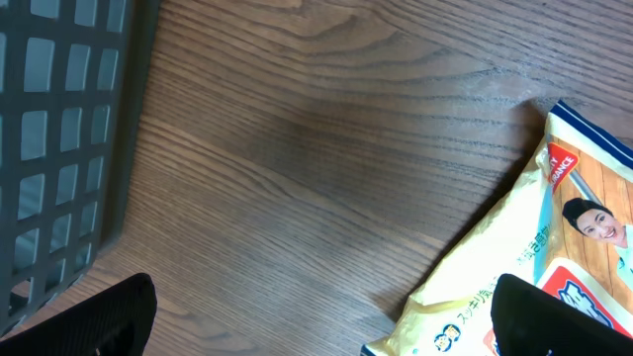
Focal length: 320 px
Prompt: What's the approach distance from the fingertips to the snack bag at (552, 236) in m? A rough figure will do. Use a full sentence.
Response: For the fingertips to be even with the snack bag at (552, 236), the arm must advance 0.08 meters.

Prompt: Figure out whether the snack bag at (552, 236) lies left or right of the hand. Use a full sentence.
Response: In the photo, the snack bag at (552, 236) is found to the right of the gripper.

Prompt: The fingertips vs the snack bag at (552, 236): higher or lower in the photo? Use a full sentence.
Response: In the photo, the fingertips appear lower than the snack bag at (552, 236).

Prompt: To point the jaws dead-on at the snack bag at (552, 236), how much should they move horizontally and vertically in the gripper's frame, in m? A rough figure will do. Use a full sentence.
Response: The in-plane displacement from the gripper axis to the snack bag at (552, 236) amounts to 0.13 meters right and 0.04 meters down.

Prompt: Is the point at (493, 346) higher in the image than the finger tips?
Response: No.

